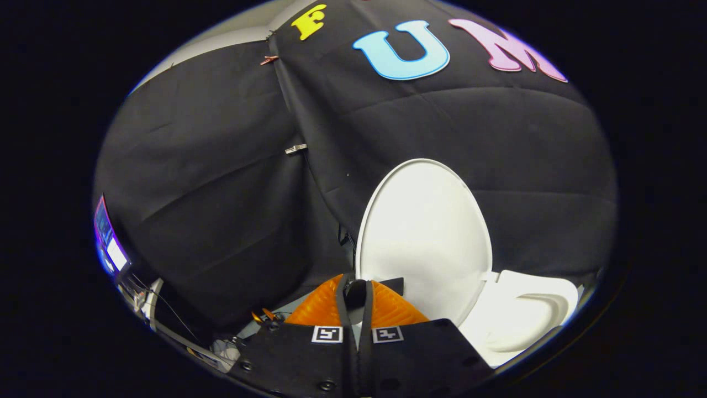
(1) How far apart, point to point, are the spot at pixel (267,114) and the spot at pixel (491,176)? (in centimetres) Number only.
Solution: 96.6
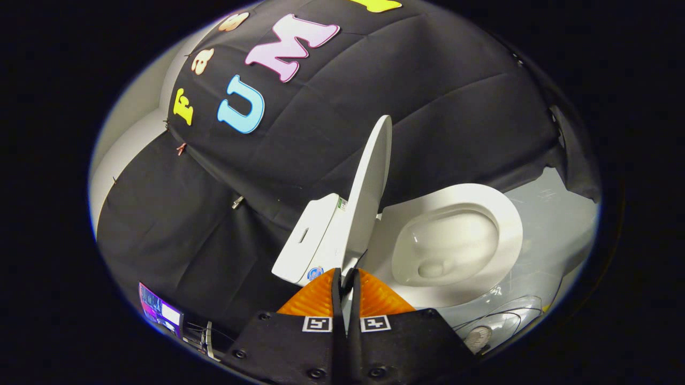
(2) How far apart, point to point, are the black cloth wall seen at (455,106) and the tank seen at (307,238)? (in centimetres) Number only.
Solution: 67.7
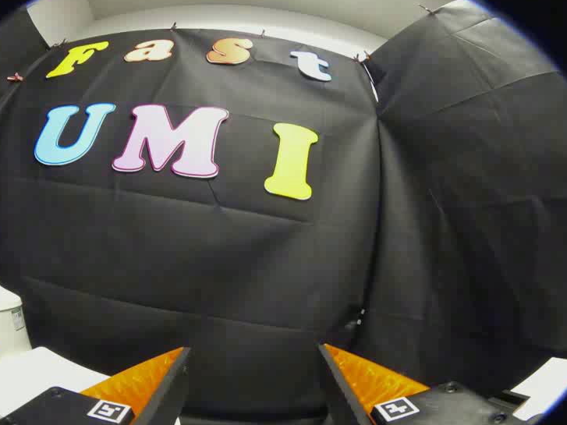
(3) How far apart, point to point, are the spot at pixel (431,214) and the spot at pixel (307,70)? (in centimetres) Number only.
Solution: 84.1
